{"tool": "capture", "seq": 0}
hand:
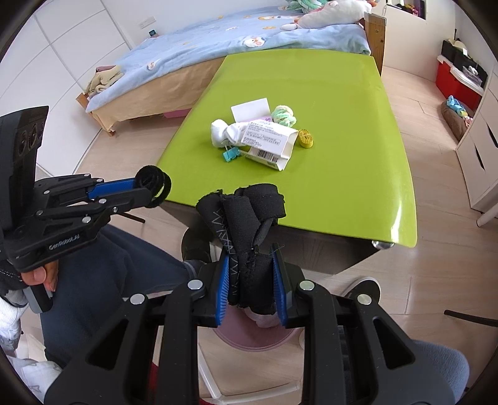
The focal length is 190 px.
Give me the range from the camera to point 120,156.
113.8 centimetres
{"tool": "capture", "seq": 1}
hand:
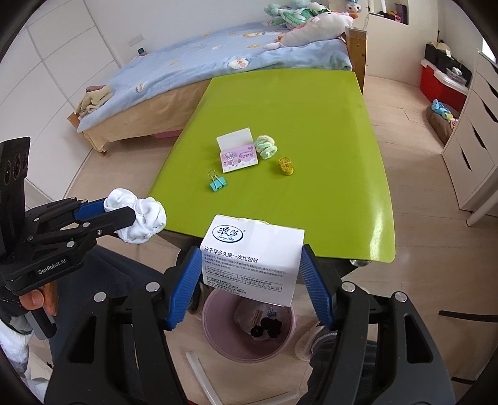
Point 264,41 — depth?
75.1 centimetres
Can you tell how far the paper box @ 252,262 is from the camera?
10.9 centimetres
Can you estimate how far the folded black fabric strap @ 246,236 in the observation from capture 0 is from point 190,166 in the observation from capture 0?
23.8 centimetres
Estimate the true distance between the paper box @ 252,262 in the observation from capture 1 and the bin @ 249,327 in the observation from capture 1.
52.0 centimetres
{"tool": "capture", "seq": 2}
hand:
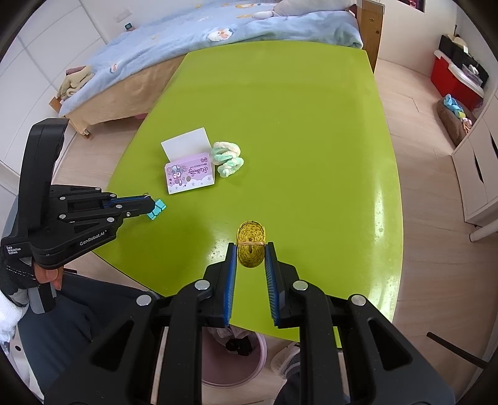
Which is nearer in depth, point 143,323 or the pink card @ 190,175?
point 143,323
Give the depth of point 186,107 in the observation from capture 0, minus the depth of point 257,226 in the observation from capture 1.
74.3 centimetres
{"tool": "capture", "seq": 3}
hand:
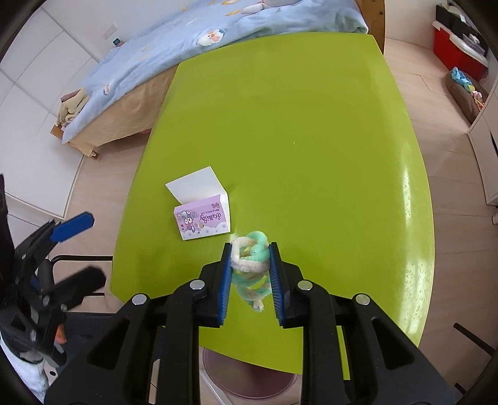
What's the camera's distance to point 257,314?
16.4 centimetres
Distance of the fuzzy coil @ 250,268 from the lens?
10.5 centimetres
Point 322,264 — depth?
16.2 centimetres
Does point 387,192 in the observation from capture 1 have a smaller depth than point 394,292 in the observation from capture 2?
no
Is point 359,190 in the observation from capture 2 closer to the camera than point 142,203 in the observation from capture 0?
no
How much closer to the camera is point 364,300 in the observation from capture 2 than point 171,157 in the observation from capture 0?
27.4 centimetres
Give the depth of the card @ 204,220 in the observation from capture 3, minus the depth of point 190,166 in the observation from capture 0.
-11.0 centimetres
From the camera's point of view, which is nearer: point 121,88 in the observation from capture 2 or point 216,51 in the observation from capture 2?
point 216,51 in the observation from capture 2
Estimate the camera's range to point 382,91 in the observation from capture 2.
73.6 centimetres
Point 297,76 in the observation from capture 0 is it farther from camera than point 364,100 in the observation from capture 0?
yes
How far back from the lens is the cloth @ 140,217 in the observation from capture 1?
15.5 centimetres
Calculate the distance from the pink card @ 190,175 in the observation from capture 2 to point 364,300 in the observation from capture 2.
21.2 centimetres
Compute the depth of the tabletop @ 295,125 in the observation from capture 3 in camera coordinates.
21.9 centimetres
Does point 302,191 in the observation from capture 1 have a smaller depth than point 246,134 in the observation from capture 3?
no
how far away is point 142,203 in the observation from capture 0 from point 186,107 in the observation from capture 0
90.0 centimetres
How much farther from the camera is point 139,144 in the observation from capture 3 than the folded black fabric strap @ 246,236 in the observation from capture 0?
90.3 centimetres
